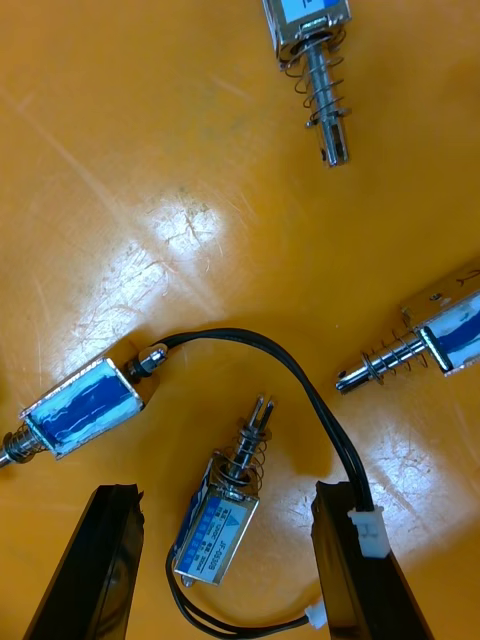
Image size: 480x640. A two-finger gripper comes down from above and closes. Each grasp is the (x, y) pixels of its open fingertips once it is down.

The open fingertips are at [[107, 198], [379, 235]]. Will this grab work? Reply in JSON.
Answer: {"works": false, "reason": "misses"}

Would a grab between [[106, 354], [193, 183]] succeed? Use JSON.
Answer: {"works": false, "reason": "misses"}

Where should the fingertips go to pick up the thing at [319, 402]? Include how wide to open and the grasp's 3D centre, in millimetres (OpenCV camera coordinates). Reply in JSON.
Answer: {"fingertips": [[256, 409], [329, 314]], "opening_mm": 29, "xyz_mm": [15, 13, 94]}

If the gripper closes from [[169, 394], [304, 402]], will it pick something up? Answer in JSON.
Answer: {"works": false, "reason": "slips"}

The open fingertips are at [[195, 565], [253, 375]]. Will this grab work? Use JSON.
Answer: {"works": false, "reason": "blocked"}

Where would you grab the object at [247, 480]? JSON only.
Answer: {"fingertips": [[159, 479], [283, 499]]}

